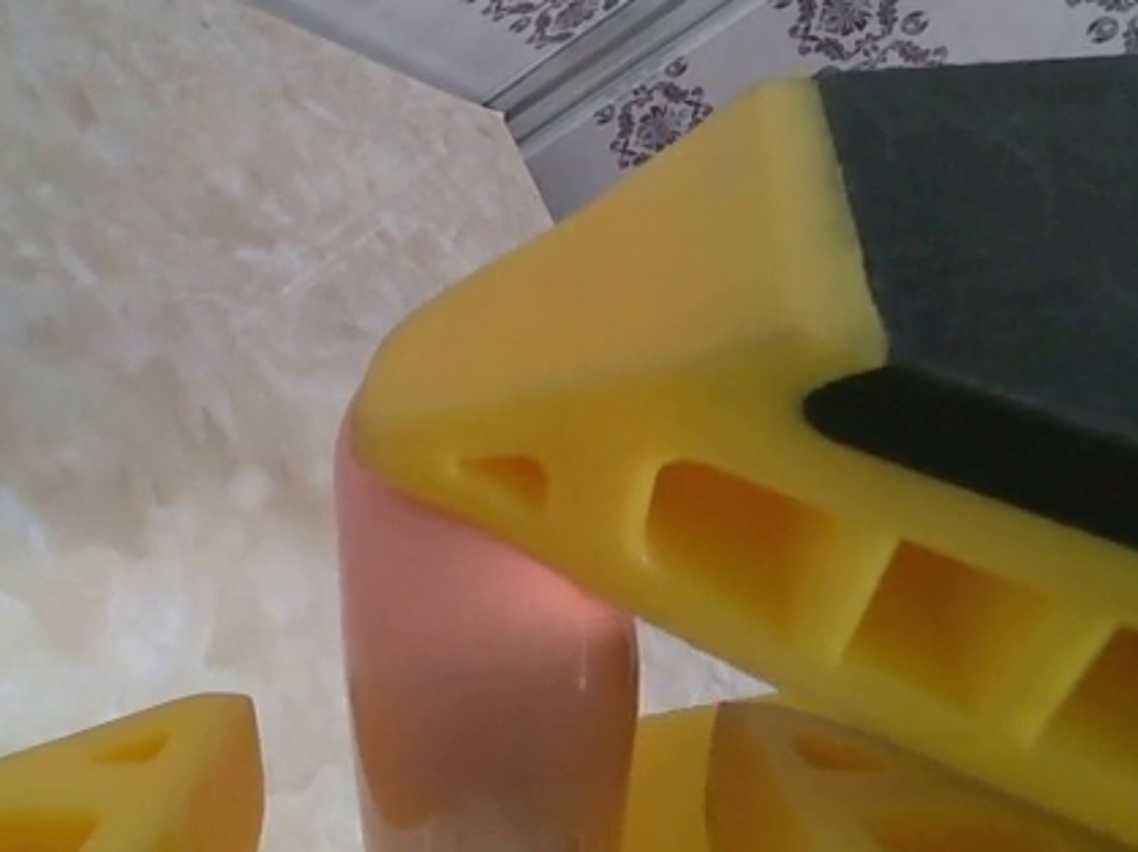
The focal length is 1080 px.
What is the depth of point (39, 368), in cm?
26.9
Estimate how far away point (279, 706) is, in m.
0.28
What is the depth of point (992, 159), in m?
0.07
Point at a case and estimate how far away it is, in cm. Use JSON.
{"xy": [480, 747], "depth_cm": 7.3}
